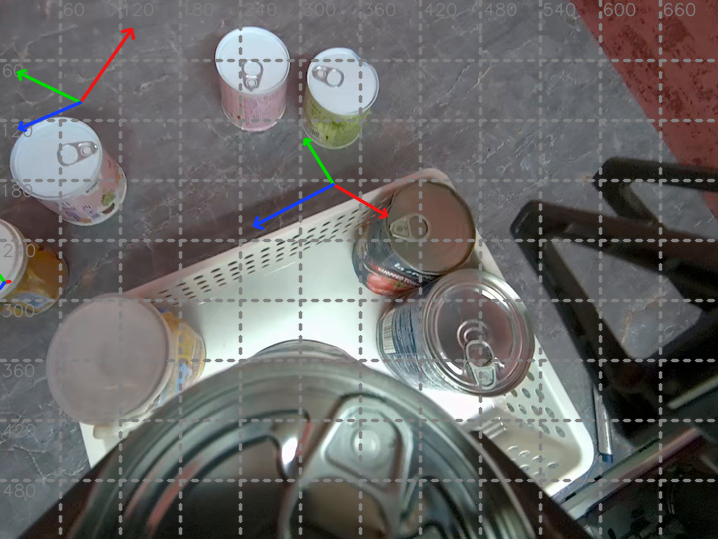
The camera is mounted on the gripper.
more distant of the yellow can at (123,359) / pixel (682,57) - pixel (682,57)
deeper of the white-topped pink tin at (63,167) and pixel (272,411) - the white-topped pink tin at (63,167)
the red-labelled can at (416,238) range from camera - 28 cm
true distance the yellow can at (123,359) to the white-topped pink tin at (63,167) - 20 cm
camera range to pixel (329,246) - 37 cm
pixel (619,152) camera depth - 51 cm
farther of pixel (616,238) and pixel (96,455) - pixel (96,455)
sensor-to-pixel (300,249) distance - 34 cm
